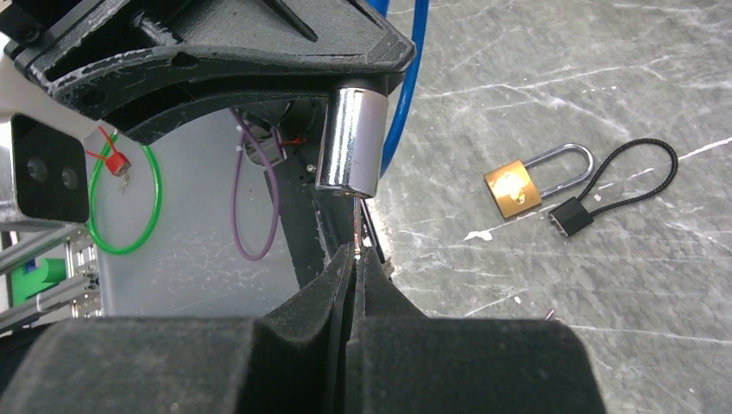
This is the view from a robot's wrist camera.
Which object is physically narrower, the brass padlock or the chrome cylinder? the chrome cylinder
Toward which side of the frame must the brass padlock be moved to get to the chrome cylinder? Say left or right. left
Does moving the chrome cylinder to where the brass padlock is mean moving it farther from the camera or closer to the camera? farther
